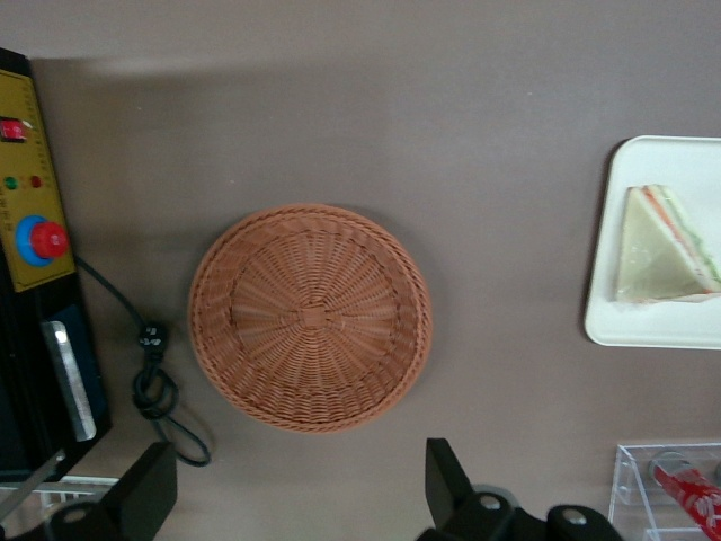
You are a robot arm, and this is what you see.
(1) The point at x=99, y=333 is how far from the camera?
Solution: Approximately 59.1 cm.
(2) How far from the camera would you say the sandwich at x=664, y=245 is?
Solution: Approximately 54.5 cm.
(3) Using depth, how far is the tray at x=659, y=326 from the point at x=699, y=478?
Solution: Approximately 22.0 cm.
(4) From the camera, how far is the reddish-brown wicker basket at x=310, y=317?
Solution: Approximately 56.7 cm.
